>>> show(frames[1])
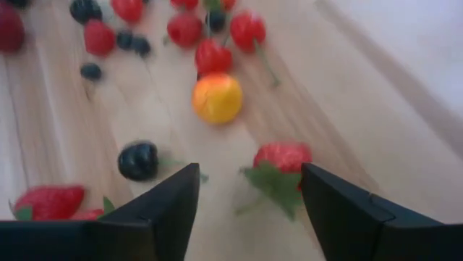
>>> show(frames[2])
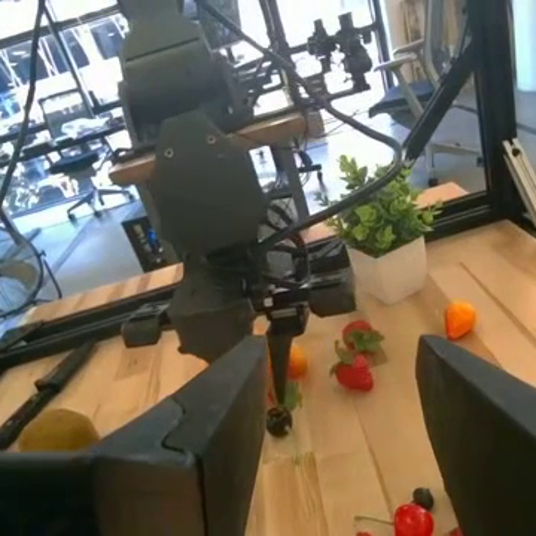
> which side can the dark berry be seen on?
right
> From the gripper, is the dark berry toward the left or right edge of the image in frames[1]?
left
